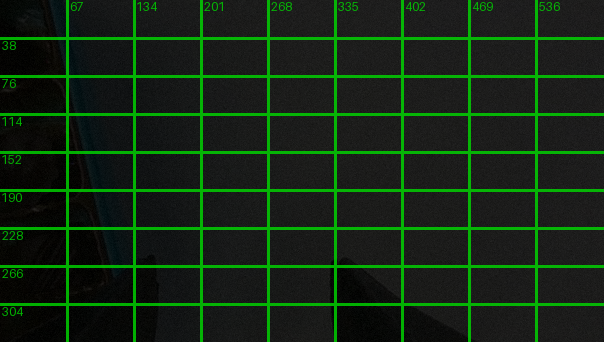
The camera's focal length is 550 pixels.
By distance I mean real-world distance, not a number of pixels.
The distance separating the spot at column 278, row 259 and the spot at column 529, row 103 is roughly 14.8 cm.
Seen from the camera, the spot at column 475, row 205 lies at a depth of 27.5 cm.
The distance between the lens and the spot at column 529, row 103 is 28.6 cm.
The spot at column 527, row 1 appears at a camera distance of 28.9 cm.
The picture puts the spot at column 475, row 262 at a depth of 27.3 cm.
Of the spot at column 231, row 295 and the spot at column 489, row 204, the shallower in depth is the spot at column 231, row 295.
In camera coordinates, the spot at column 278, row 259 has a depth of 24.6 cm.
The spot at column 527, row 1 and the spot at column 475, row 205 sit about 10.5 cm from each other.
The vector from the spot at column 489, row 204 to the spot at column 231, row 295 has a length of 13.3 cm.
